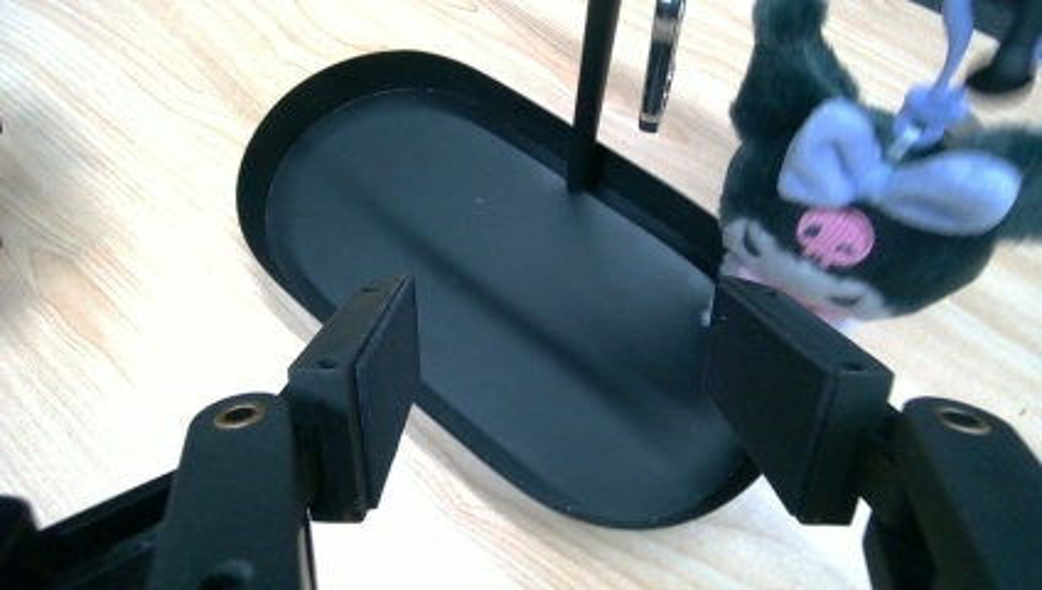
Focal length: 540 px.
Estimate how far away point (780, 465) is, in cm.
7.8
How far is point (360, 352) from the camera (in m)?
0.074
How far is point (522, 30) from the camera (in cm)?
33.6
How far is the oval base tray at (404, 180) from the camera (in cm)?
27.5
